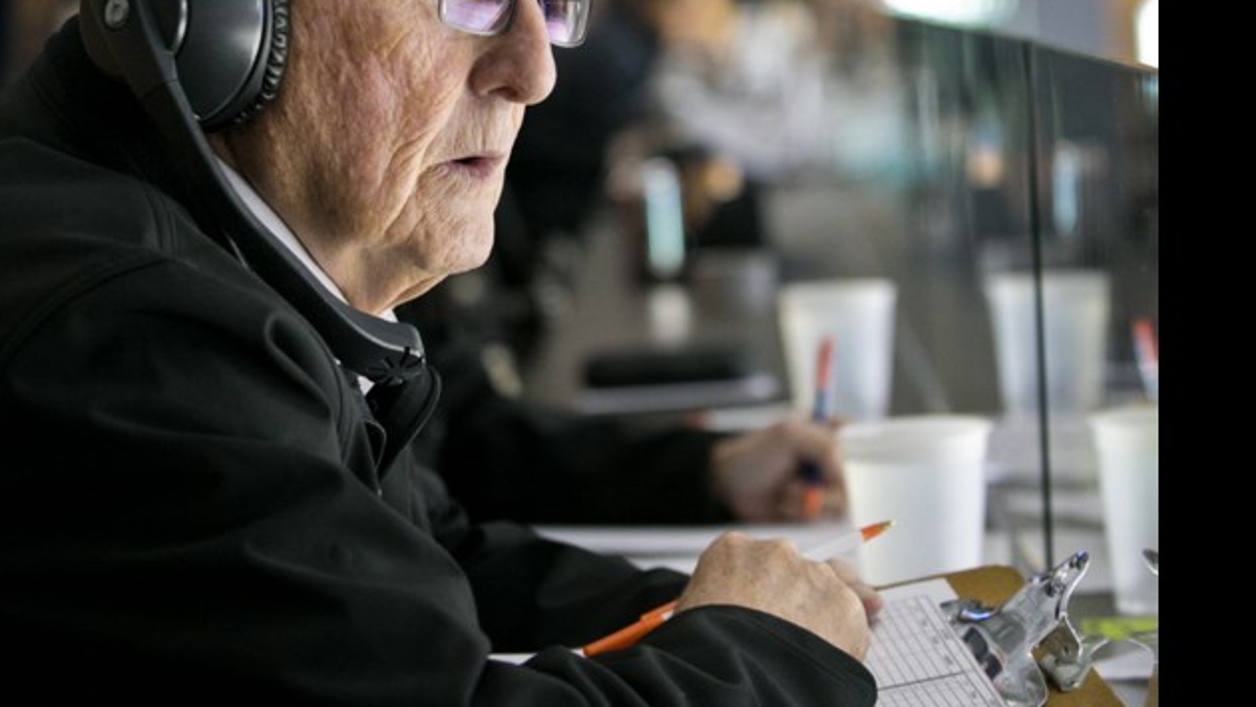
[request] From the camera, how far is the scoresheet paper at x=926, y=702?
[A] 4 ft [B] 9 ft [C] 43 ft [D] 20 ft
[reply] A
